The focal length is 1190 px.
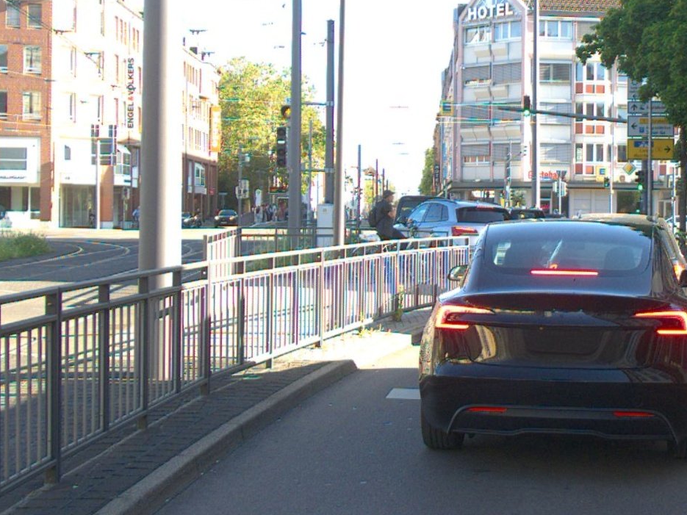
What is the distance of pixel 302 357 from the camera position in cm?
1114

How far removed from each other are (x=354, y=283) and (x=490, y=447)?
539cm

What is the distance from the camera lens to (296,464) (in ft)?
24.0

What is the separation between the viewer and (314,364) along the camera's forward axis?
10655 millimetres

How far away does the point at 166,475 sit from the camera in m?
6.43

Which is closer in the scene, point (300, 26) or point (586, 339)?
point (586, 339)

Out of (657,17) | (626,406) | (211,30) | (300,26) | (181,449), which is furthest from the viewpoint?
(657,17)

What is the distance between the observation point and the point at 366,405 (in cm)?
932

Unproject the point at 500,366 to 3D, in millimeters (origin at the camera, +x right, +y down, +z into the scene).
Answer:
(912, 604, 6887)

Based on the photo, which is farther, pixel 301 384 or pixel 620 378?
pixel 301 384

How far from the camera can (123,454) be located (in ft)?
22.8

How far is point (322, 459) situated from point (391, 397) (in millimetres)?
2316

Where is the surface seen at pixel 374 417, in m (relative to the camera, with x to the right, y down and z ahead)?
(0.23, 1.13, 8.83)

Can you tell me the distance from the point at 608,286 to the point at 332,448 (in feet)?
6.92

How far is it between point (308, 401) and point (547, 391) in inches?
119

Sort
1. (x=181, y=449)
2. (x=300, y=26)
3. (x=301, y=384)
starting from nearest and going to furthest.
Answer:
(x=181, y=449), (x=301, y=384), (x=300, y=26)

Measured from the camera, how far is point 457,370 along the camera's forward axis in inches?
277

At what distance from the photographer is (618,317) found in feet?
22.0

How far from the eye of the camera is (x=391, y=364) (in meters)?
11.6

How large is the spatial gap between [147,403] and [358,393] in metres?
2.62

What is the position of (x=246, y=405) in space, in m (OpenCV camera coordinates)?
(-0.68, 1.00, 8.59)

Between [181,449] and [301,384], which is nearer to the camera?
[181,449]

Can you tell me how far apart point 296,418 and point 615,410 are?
2.82m
